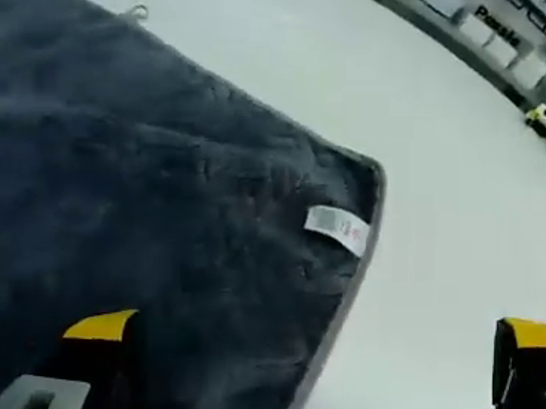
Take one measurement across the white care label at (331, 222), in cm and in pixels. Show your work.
Physical size ~ 4.9 cm
Edge pixels: (310, 211), (367, 241)
Size in the image = sqrt((367 - 310)**2 + (241 - 211)**2) = 64 px
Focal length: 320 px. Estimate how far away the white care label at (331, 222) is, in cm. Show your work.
Depth = focal length * physical size / size in the image = 320 * 4.9 / 64 = 24.5 cm
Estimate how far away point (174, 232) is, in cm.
17.4
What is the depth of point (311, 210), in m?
0.230
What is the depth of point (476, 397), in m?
0.184
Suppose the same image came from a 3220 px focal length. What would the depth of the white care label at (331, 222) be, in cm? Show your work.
Depth = focal length * physical size / size in the image = 3220 * 4.9 / 64 = 246.5 cm
